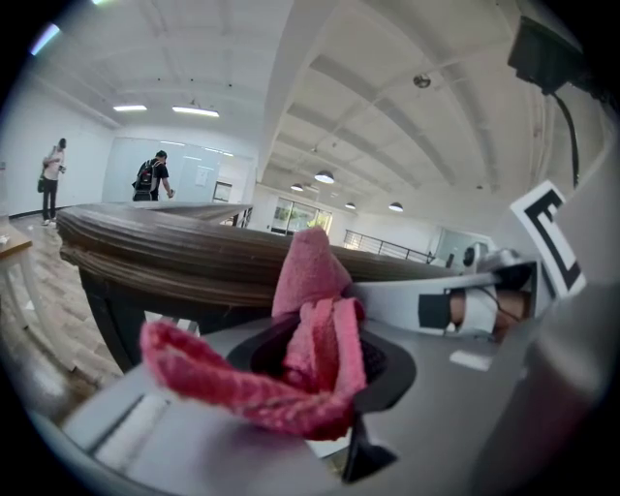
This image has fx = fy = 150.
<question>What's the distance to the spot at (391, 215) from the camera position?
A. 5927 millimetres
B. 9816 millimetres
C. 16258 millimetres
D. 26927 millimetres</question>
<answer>A</answer>
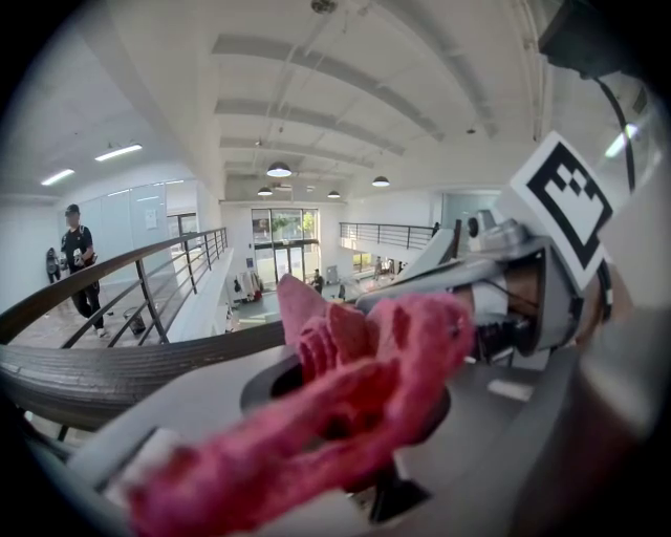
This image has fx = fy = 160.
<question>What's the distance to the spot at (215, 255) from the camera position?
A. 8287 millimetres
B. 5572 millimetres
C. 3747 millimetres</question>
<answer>C</answer>
